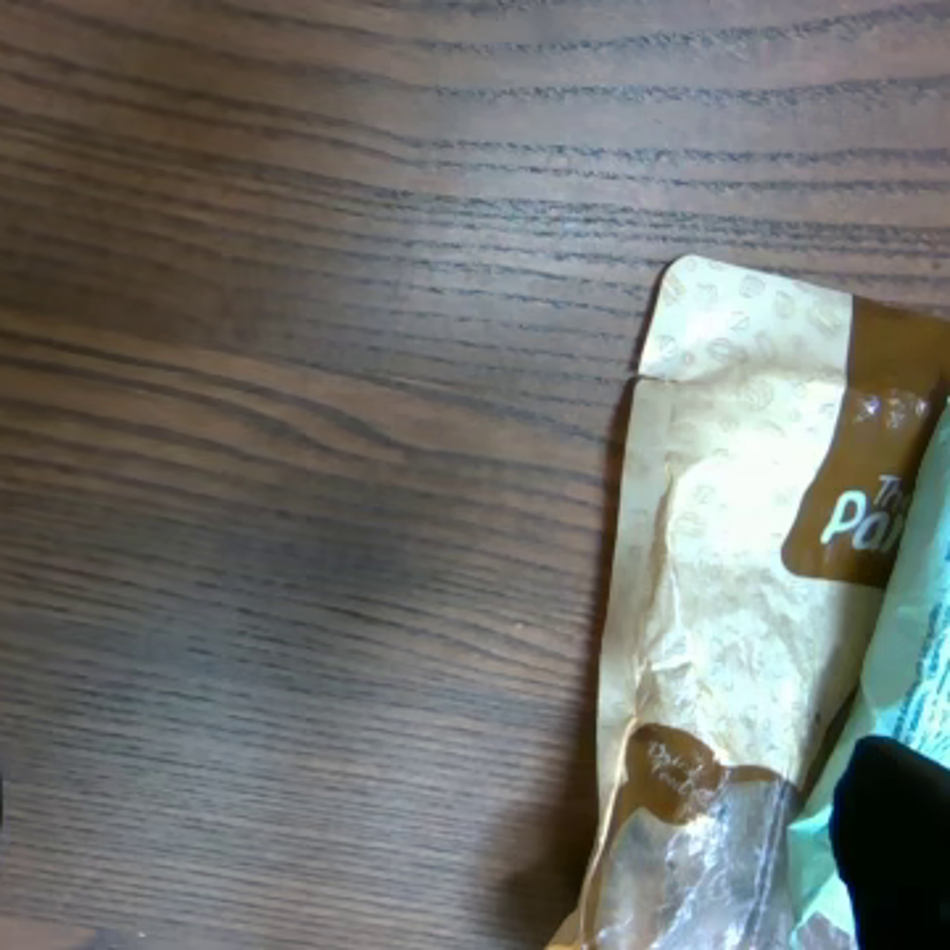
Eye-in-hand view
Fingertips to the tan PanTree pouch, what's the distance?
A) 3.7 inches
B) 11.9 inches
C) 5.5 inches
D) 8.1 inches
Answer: C)
